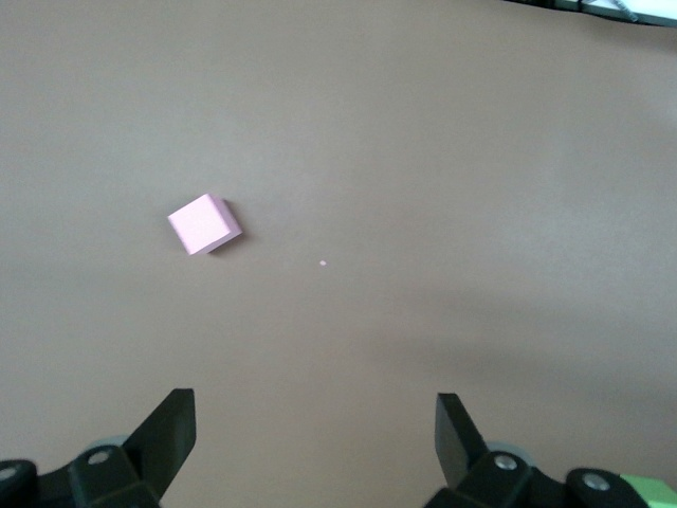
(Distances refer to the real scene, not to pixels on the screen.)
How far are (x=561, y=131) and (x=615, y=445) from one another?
466 mm

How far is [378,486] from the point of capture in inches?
24.14

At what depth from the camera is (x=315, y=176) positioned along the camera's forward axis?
591mm

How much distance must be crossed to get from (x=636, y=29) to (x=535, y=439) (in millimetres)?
602

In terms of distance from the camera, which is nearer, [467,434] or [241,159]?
[467,434]

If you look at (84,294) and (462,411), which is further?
(84,294)

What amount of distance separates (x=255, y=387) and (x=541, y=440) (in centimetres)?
43.2

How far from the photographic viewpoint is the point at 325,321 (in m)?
0.602

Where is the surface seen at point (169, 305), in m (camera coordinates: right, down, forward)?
(-0.255, 0.069, 0.606)

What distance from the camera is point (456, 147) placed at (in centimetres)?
58.4

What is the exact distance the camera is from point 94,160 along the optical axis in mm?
596

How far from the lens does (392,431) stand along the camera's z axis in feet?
1.996

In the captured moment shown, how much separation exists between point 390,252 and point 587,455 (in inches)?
16.59

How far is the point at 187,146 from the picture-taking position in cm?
59.2

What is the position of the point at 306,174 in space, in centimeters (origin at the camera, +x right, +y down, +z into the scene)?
(-5.1, -12.2, 59.1)

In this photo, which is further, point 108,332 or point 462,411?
point 108,332

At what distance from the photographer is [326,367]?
23.85 inches

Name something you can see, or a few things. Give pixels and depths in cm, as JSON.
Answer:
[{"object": "pink cube", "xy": [203, 223], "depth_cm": 52.4}]
